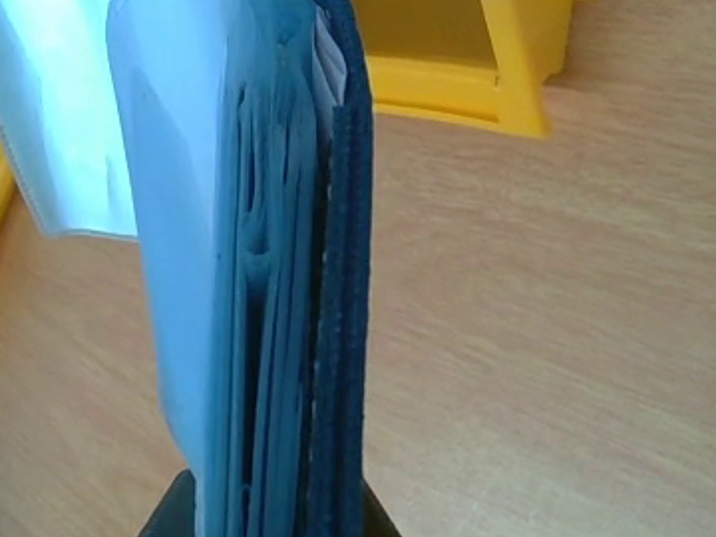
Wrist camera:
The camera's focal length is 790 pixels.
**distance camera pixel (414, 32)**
around 13.1 inches

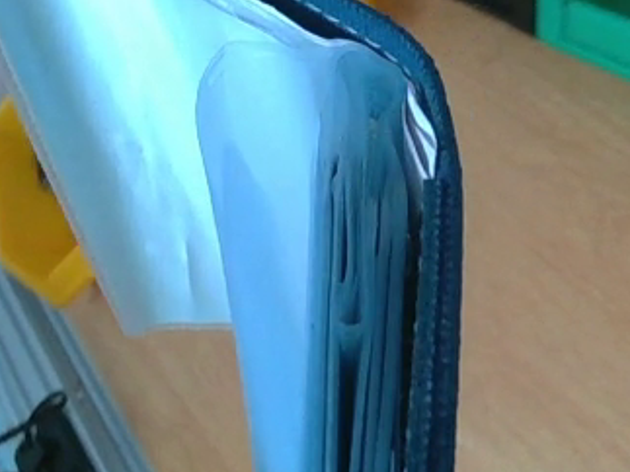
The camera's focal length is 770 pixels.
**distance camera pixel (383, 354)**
around 2.4 inches

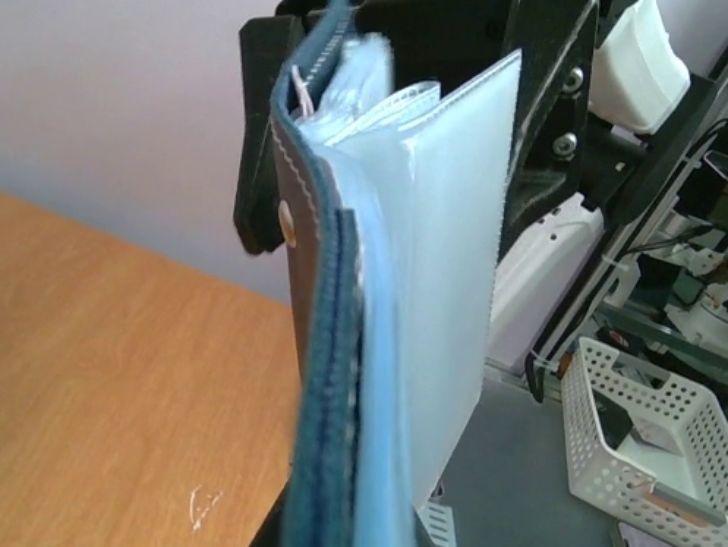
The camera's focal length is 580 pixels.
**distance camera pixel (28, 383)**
around 19.7 inches

